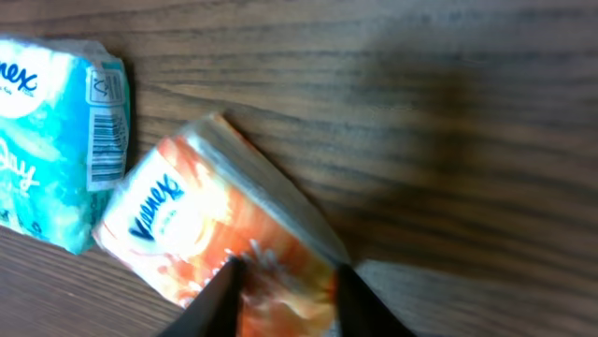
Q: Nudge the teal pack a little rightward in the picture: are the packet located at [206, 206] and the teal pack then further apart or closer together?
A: closer together
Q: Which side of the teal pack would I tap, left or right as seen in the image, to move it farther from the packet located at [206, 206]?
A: right
